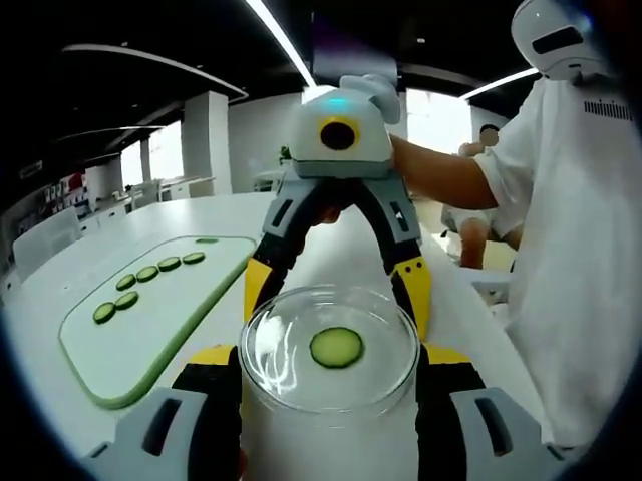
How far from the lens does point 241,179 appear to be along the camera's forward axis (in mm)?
4801

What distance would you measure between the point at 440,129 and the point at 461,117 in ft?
2.426

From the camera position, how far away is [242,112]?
13.750ft

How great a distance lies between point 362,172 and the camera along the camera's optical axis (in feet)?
0.518

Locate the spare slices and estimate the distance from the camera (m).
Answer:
(150,273), 0.189 m

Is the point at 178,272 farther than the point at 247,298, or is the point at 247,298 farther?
the point at 178,272

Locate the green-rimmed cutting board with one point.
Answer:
(150, 331)

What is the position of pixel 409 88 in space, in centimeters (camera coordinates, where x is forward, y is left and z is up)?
(359.7, -186.6, 354.8)

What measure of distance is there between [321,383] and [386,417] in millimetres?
42

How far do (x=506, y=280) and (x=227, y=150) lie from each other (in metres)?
4.896

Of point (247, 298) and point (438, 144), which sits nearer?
point (247, 298)

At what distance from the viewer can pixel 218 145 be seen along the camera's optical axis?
3605mm

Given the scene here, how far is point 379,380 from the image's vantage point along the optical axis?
97 millimetres

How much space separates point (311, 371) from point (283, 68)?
14.951ft

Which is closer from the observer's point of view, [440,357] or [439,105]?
[440,357]

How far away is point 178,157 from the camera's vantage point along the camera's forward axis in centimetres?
381.5

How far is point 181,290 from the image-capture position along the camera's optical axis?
0.565 ft

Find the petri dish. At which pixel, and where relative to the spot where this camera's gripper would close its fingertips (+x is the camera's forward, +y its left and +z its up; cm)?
[329, 351], offset (-0.5, -0.4, -1.6)

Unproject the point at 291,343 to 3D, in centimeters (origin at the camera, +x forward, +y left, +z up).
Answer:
(12.3, 2.3, -6.3)

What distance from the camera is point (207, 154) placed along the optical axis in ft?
11.258

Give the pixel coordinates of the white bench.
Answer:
[130, 225]
